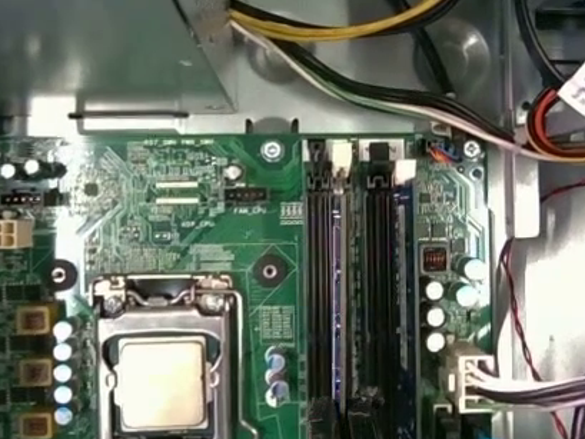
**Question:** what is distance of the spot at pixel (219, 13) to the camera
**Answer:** Approximately 6.4 in

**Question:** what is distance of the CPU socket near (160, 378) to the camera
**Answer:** Approximately 7.9 in

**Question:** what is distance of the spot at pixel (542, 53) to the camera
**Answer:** Approximately 5.8 in

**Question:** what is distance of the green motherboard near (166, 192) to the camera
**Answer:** Approximately 8.1 in

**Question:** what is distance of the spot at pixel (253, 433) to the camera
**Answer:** Approximately 8.1 in

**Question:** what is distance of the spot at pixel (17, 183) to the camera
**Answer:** Approximately 8.0 in

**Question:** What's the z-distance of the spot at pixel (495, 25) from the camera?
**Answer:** Approximately 8.5 in

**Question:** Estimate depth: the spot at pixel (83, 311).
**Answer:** Approximately 8.0 in

